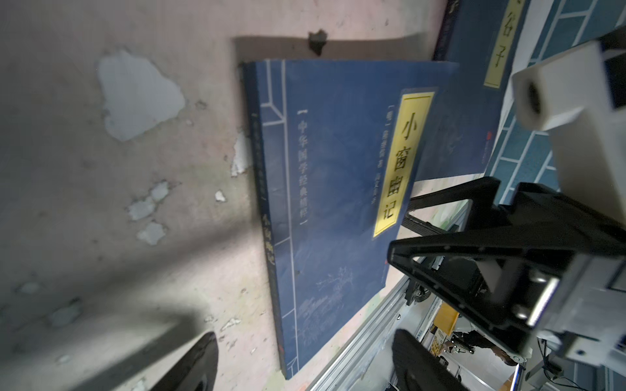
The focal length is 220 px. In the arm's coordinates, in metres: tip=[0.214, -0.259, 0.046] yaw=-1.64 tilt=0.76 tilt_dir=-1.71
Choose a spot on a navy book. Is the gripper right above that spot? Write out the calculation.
Navy book: at (344, 118)
Where the gripper would land: (262, 287)
Error right in the image ≈ 0.044 m
Error up in the image ≈ 0.075 m
Image right, in the arm's axes = (cos(yaw), sin(yaw)) = (cos(-1.64), sin(-1.64)) = (-0.069, -0.998)
Image up, in the arm's axes = (-sin(yaw), cos(yaw)) = (0.998, -0.069)
Move = error right · image right + error up · image up = 0.044 · (-0.069, -0.998) + 0.075 · (0.998, -0.069) = (0.072, -0.049) m
Goal = tip + move = (0.214, -0.259) + (0.072, -0.049) = (0.286, -0.308) m
Length of the move = √(0.072² + (-0.049)²) = 0.087 m
Lined up (within 0.02 m)? 0.087 ≥ 0.02, so no
